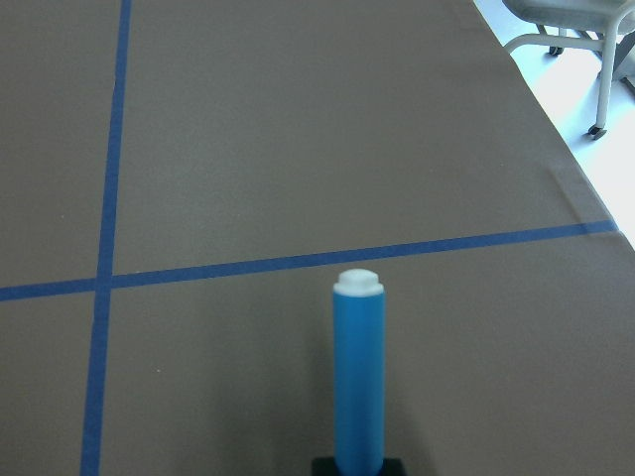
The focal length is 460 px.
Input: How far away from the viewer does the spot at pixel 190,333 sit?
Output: 299 millimeters
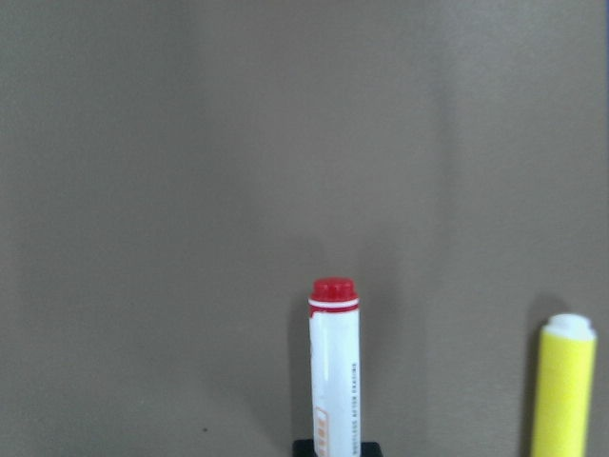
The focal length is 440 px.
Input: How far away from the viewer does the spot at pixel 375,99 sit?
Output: 161 millimeters
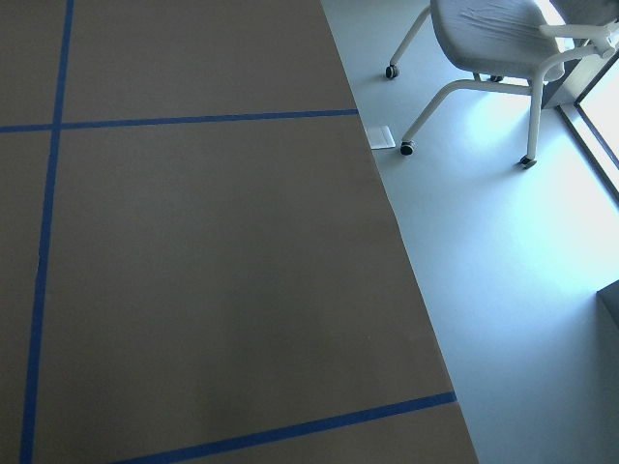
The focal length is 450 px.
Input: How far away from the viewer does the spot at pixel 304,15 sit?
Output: 740 millimeters
